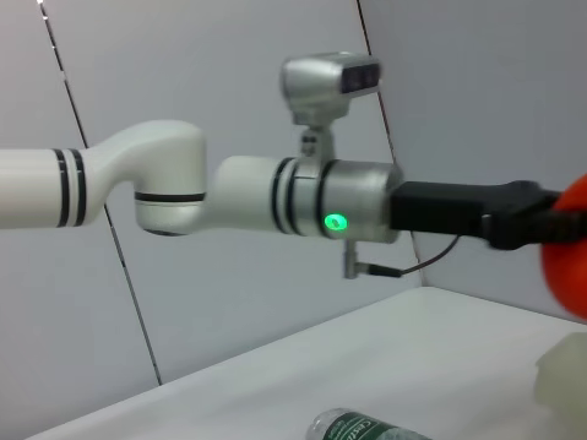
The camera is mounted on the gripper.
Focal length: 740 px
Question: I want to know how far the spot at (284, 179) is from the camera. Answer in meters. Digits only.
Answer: 0.56

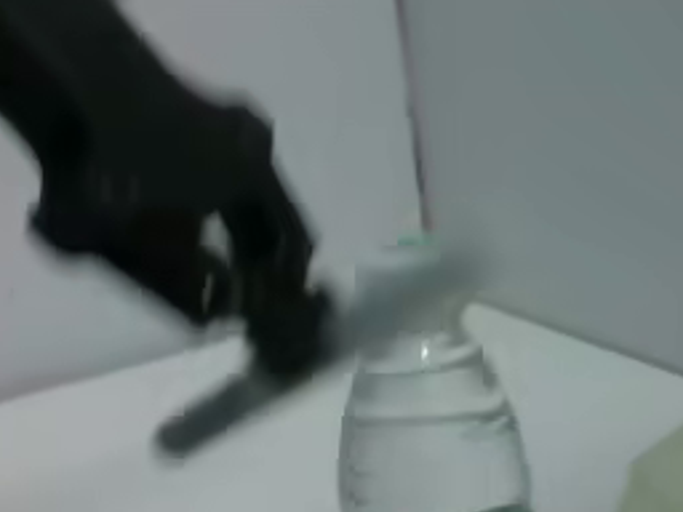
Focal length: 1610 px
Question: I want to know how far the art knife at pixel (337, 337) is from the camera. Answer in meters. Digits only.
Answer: 0.50

